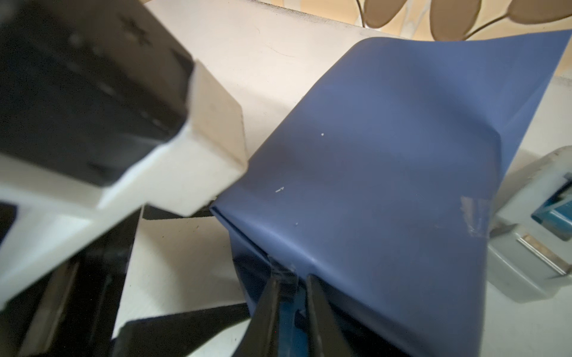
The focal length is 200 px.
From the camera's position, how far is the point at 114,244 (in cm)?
8.1

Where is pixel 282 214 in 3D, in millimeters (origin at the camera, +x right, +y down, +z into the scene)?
(-5, 20, 102)

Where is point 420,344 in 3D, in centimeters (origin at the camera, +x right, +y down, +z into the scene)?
(4.9, 6.1, 7.6)

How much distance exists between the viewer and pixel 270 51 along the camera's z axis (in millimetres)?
339

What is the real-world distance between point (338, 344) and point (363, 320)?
0.028 m

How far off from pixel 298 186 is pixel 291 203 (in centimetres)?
1.0

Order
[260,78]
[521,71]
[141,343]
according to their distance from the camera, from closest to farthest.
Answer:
1. [141,343]
2. [521,71]
3. [260,78]

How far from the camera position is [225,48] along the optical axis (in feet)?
1.142

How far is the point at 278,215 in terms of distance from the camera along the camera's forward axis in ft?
0.335

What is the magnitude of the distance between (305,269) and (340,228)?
0.025 m

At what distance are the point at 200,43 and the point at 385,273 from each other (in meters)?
0.432

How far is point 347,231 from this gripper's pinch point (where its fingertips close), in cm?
3.7

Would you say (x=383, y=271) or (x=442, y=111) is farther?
(x=442, y=111)

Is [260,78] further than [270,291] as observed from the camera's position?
Yes

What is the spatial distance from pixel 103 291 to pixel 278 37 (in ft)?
1.306

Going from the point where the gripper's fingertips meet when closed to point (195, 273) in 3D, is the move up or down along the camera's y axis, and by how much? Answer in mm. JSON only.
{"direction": "down", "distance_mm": 26}

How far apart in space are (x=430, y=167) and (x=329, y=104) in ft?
0.245

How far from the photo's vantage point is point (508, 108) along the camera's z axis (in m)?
0.135

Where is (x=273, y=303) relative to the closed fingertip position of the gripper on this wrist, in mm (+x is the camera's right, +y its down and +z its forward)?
(-6, -5, -20)

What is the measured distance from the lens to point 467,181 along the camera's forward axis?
11.1 centimetres

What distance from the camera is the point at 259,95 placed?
0.278m

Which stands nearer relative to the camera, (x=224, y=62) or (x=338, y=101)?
(x=338, y=101)

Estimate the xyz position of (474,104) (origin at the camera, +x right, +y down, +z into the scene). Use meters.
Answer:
(0.130, -0.046, 0.142)

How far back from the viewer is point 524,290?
13.6cm

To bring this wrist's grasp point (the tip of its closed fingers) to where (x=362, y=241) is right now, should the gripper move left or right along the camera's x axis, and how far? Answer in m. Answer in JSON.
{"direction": "right", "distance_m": 0.034}

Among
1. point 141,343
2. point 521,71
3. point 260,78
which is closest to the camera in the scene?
point 141,343

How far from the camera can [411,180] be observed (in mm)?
111
